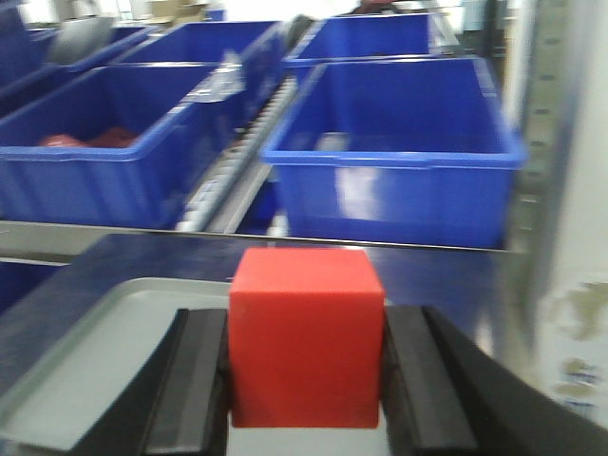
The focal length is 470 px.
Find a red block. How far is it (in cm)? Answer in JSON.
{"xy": [307, 313], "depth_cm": 9.9}
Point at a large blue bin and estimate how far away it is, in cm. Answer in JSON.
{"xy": [387, 163], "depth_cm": 67.2}
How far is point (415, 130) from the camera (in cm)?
109.8
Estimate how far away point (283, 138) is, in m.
0.764
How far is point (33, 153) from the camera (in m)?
0.777
